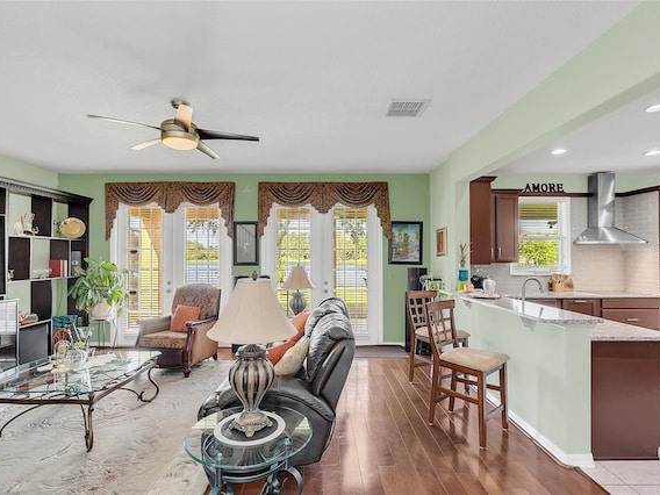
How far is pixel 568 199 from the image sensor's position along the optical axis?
5.66 m

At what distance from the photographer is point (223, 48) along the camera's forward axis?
2.27m

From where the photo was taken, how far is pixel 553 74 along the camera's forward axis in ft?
8.57

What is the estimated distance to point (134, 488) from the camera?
226cm

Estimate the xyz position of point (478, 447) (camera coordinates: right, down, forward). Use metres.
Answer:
(1.09, 1.48, 2.79)

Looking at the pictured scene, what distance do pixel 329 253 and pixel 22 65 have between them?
4118 millimetres

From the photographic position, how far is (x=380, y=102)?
3.12m

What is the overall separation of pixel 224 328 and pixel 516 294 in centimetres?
489

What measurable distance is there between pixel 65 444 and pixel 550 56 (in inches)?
170

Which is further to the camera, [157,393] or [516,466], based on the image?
[157,393]

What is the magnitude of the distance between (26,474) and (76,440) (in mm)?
419

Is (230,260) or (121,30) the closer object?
(121,30)

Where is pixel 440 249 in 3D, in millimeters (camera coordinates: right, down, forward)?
(1539, 23, 5235)

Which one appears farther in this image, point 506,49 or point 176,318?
point 176,318

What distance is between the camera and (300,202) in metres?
5.58

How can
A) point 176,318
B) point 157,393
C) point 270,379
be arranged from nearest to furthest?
1. point 270,379
2. point 157,393
3. point 176,318

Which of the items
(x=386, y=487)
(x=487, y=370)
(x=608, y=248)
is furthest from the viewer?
(x=608, y=248)

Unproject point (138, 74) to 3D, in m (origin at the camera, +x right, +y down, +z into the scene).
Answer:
(-1.33, -1.20, 2.58)

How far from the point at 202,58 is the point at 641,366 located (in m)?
3.62

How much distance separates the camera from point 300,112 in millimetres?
3303

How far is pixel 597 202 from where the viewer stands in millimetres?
5467

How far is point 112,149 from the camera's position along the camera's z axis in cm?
436

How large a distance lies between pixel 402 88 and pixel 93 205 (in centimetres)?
504
